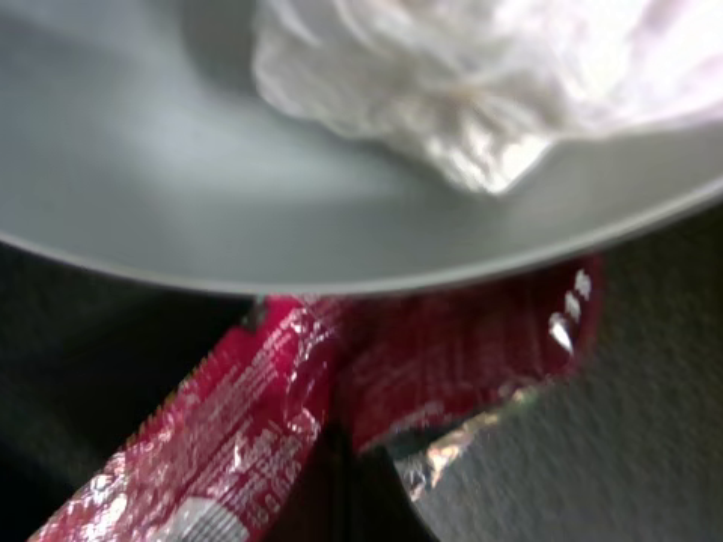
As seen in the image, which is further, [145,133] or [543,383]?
[543,383]

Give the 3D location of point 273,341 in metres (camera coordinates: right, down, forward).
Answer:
(-0.016, 0.013, 0.088)

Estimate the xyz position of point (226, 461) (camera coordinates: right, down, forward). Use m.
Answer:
(-0.025, 0.035, 0.090)

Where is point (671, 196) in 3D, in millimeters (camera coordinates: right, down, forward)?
(32, -8, 51)

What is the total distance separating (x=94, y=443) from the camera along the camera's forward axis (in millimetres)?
109

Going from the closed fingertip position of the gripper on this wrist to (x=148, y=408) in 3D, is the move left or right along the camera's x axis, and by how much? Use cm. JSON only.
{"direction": "left", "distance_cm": 4.3}

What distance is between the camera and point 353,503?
0.064 m

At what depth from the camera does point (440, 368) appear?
86mm

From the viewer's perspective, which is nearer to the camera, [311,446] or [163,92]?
[163,92]

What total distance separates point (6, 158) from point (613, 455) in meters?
0.116

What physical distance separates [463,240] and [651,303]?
4.4 centimetres

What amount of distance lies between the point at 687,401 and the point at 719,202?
3.9 centimetres

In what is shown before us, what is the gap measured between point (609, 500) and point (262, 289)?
9.1 cm

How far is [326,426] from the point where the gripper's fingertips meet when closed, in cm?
0.9

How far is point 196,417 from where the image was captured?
0.090 m

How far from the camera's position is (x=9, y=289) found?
93 millimetres

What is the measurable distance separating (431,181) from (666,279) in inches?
1.81

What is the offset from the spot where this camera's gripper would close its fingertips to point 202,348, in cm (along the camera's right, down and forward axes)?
(-2.9, -1.9, 0.0)

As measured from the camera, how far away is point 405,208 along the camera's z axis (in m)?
0.064

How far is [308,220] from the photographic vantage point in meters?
0.065

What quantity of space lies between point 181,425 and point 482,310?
5.9 cm

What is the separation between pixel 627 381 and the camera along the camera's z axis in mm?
90

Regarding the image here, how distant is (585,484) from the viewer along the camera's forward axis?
4.03 inches

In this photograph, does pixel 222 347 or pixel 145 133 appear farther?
pixel 222 347
